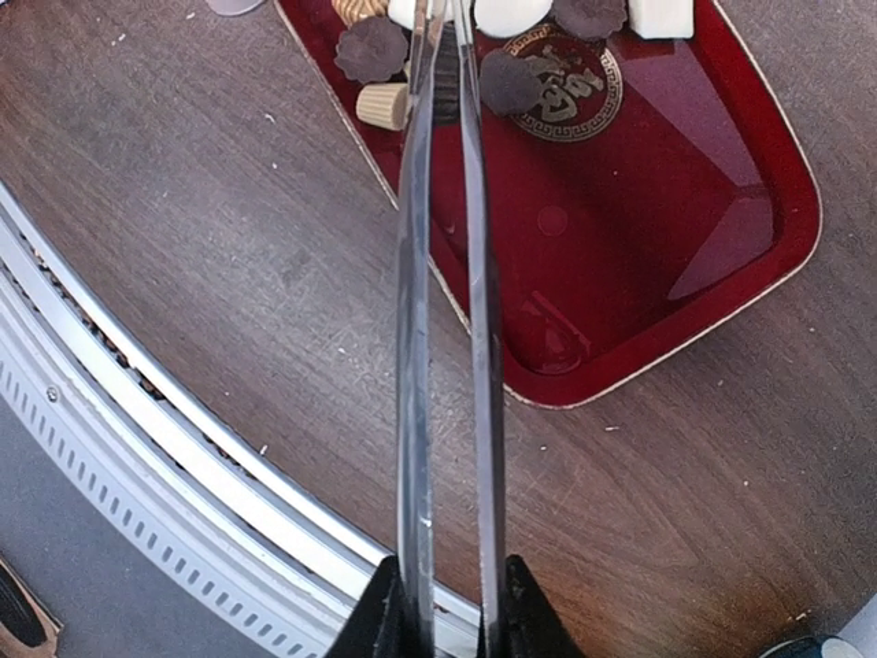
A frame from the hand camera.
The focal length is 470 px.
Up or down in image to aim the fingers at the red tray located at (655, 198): Up
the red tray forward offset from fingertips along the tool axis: 12.4 centimetres
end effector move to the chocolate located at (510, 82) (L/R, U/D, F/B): Right: 2.3 centimetres / up: 10.8 centimetres / forward: 12.2 centimetres
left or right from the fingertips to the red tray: Right
